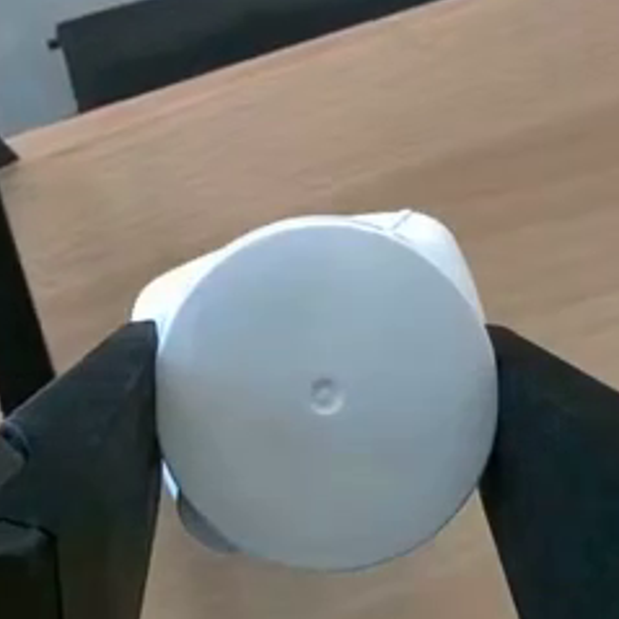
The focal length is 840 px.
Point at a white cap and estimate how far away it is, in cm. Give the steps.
Location: (327, 361)
Edge pixels: (289, 222), (362, 567)
Size in pixels = √((362 - 289)² + (567 - 222)²) = 353 px
Actual size ≈ 4.0 cm
Depth = focal length × actual size / size in pixels = 840 × 4.0 / 353 = 9.5 cm
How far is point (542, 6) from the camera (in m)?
0.195
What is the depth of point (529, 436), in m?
0.085
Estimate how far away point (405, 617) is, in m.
0.174
